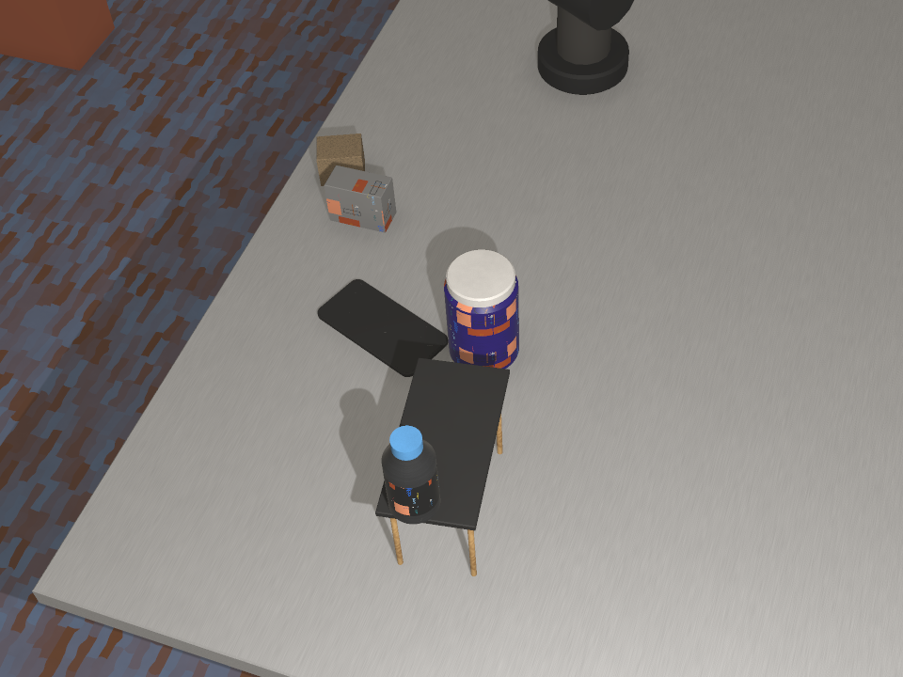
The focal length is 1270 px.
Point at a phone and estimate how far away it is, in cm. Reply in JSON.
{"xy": [382, 326], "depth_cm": 155.2}
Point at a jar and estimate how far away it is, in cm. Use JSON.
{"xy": [483, 309], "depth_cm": 141.4}
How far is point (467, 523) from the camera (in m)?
1.230
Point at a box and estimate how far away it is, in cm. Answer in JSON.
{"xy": [339, 153], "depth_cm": 169.3}
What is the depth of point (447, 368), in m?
1.352
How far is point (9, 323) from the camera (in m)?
2.488
